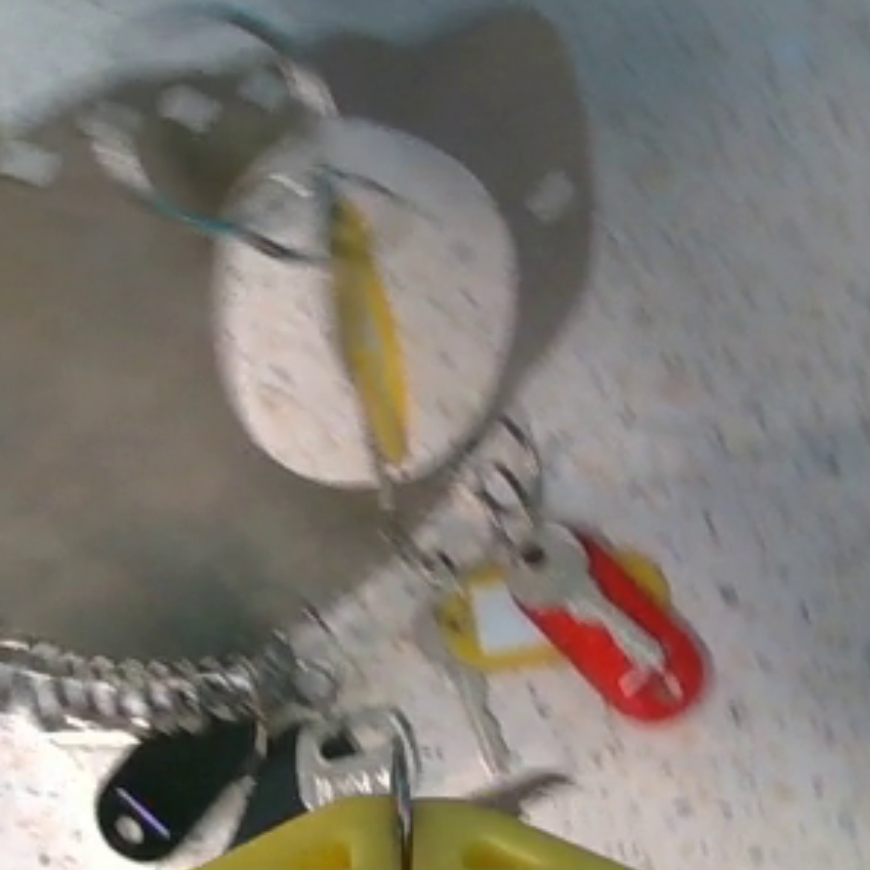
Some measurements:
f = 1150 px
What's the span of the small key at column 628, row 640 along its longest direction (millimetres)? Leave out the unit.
49

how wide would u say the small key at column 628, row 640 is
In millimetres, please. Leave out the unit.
23

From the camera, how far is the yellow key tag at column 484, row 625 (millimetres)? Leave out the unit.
251

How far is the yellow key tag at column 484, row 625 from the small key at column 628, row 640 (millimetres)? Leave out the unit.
32

